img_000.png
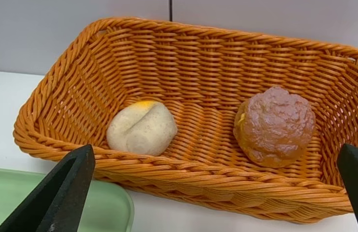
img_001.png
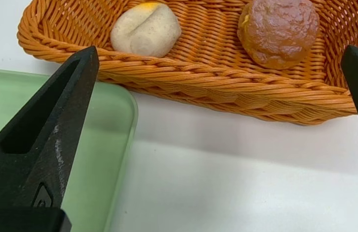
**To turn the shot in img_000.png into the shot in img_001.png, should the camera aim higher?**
No.

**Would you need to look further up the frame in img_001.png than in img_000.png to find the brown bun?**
Yes.

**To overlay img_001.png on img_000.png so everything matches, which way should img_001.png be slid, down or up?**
Down.

